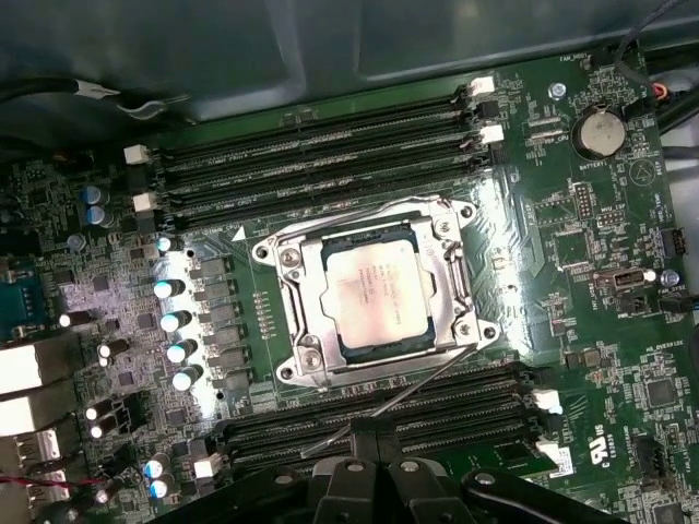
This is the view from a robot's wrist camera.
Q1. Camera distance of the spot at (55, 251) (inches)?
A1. 7.7

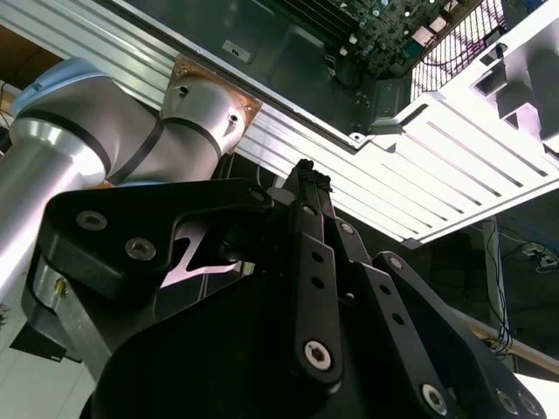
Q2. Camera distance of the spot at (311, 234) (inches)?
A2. 4.1

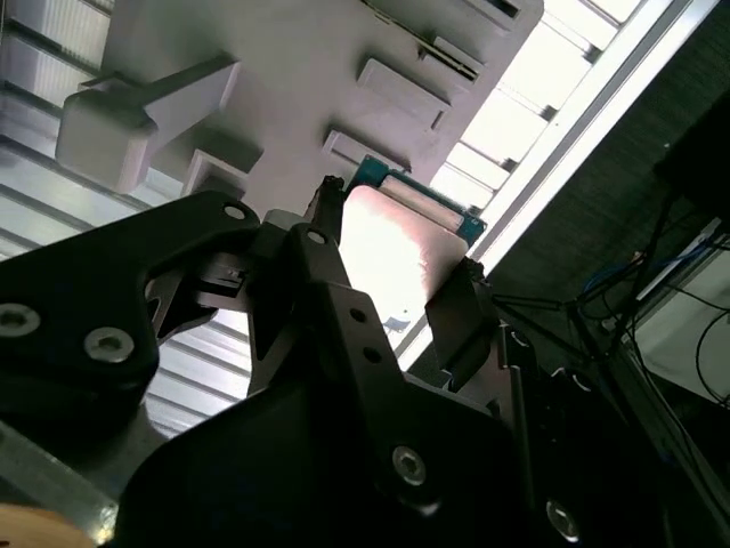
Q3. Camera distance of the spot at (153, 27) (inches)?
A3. 10.5

